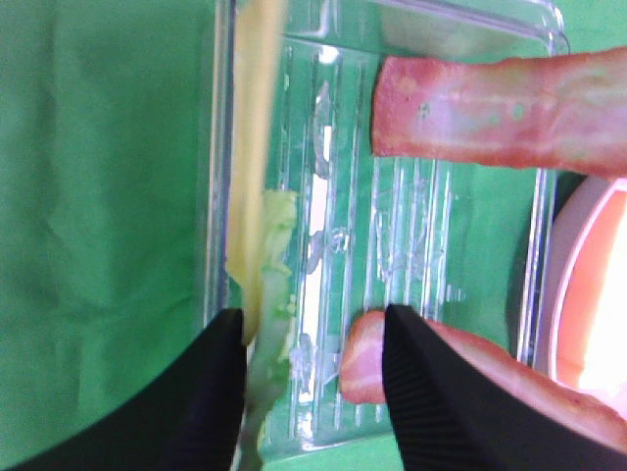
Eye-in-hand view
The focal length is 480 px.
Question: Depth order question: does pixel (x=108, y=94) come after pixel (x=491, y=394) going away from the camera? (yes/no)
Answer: Yes

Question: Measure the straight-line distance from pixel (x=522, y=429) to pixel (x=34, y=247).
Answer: Somewhere around 15.0 cm.

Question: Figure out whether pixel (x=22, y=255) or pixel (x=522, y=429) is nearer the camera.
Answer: Pixel (x=522, y=429), by the look of it.

